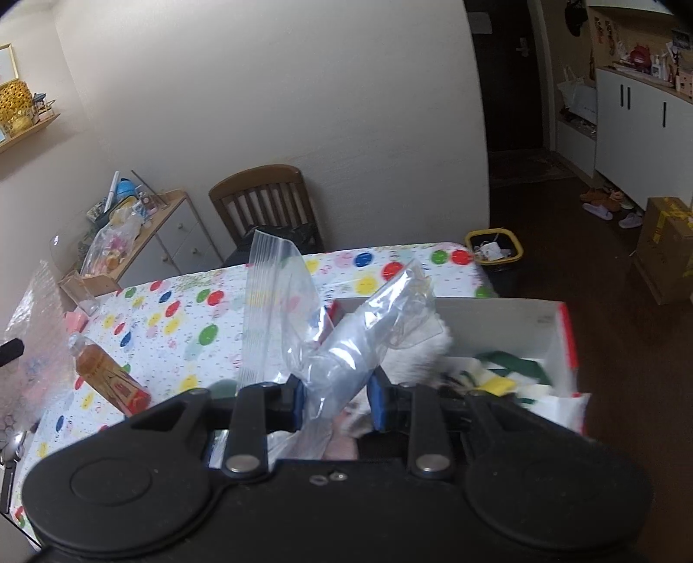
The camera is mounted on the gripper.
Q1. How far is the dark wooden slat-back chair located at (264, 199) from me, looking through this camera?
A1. 127.7 centimetres

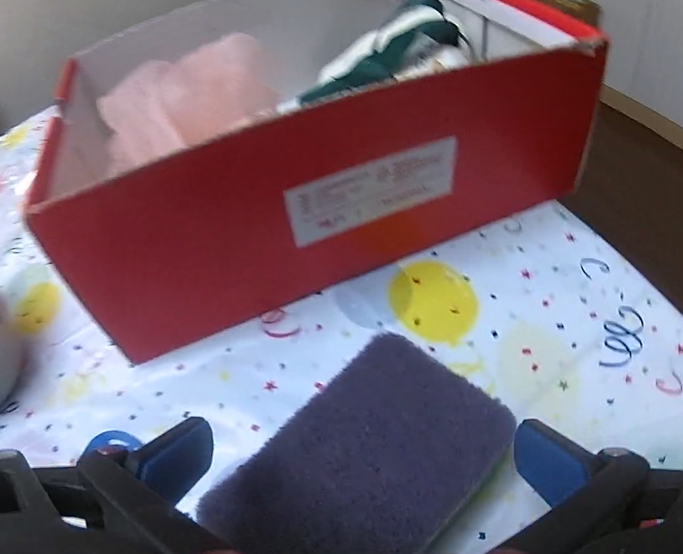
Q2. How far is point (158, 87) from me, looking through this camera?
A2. 20.6 centimetres

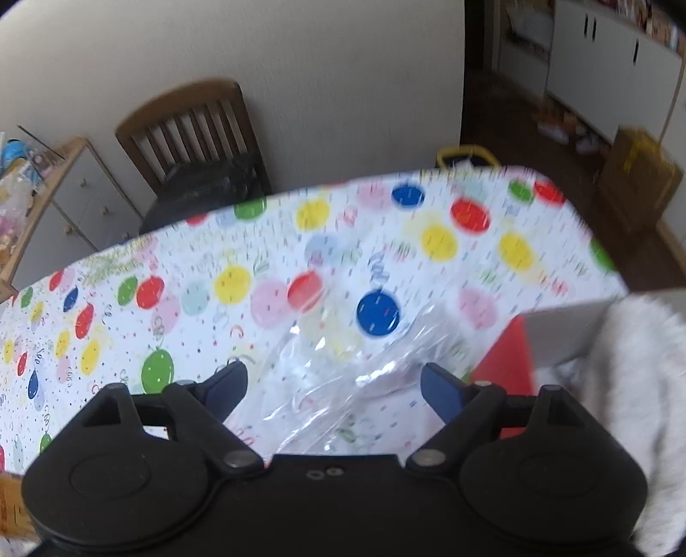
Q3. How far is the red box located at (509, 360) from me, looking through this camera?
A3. 14.8 centimetres

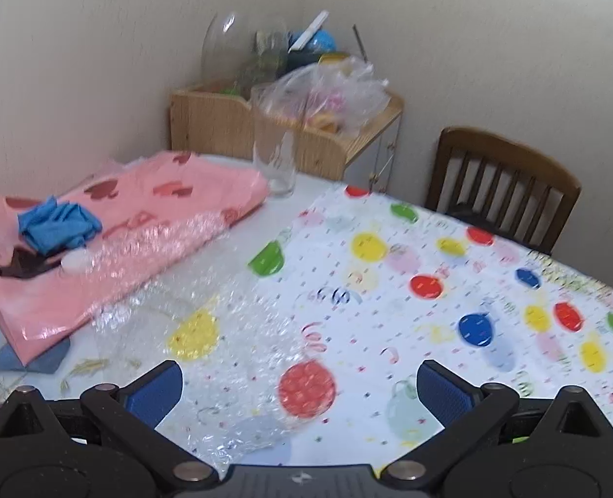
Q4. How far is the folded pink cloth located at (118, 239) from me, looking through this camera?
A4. 33.8 centimetres

